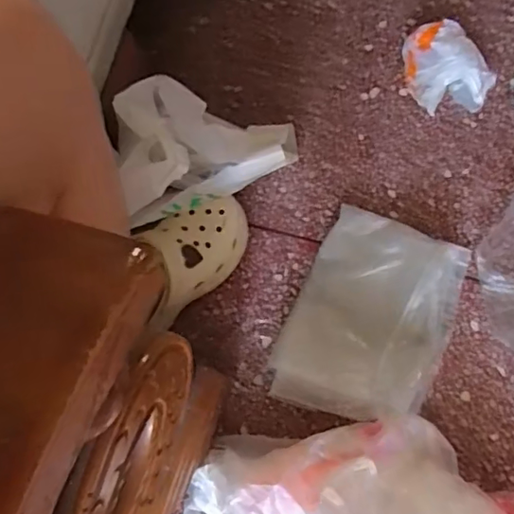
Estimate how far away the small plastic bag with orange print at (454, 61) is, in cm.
79.2
